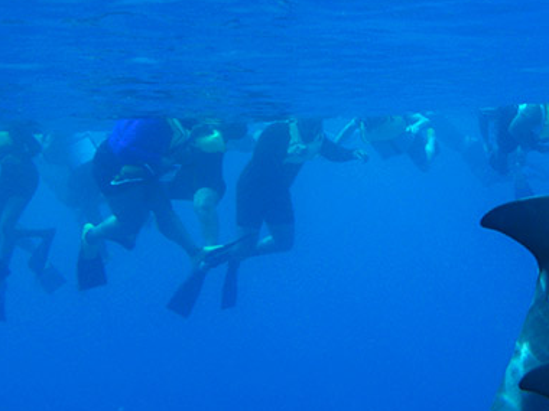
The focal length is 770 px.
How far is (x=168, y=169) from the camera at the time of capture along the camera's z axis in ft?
64.5

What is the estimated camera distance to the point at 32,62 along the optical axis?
18.9 m

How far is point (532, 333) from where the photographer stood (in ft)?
11.5

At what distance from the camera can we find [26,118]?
2827 cm

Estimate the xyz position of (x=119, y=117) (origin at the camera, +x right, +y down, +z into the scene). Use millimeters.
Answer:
(-5222, -3119, 28147)

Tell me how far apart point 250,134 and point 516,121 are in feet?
56.0

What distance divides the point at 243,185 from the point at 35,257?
6820mm

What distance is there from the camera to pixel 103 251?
20.3 meters

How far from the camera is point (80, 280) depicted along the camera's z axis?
1970cm

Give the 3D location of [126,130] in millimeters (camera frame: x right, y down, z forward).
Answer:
(-3239, -1739, 18330)

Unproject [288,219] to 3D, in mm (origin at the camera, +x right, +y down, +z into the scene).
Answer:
(408, 360, 20901)

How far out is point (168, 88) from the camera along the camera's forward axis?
22137 mm

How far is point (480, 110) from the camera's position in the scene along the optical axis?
29615 millimetres

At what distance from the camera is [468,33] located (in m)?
16.7
